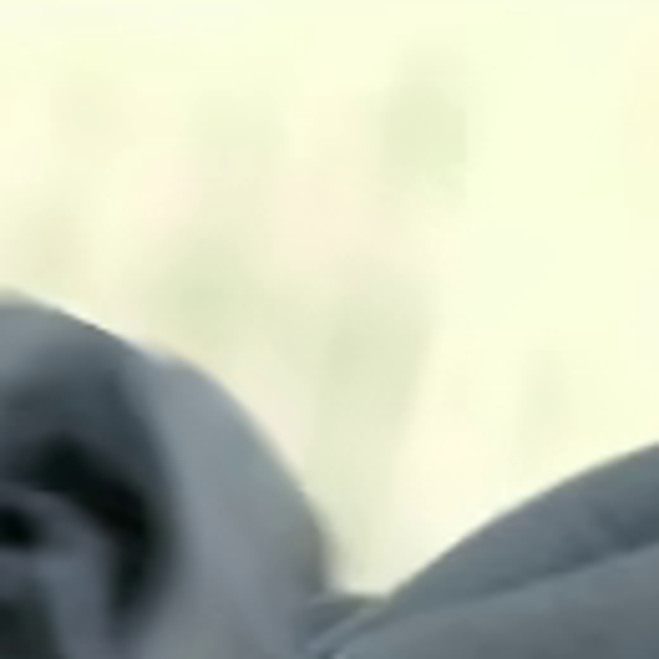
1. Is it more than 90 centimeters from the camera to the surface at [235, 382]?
nope
